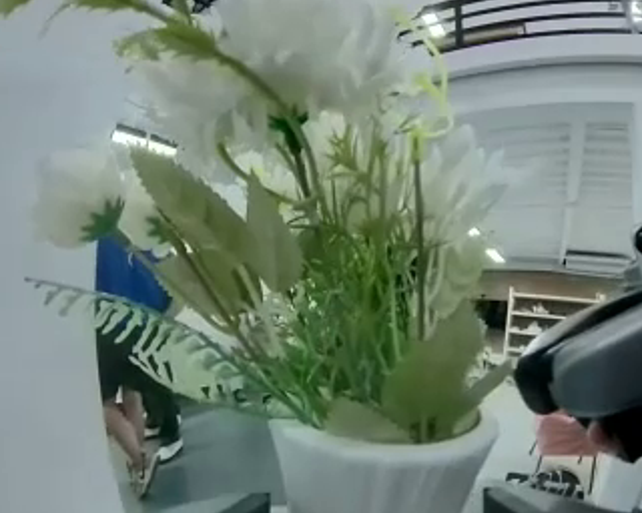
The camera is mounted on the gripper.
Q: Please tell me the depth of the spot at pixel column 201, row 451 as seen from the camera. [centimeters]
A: Approximately 184.8 cm.
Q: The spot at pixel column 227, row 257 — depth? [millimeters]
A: That's 80 mm.
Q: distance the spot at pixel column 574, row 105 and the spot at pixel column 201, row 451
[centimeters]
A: Looks like 340.7 cm.
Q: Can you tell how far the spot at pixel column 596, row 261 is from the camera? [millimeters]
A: Looks like 3397 mm.
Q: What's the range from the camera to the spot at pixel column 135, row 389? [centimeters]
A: Roughly 158.9 cm from the viewpoint.
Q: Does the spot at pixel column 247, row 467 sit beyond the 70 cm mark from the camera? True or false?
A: true
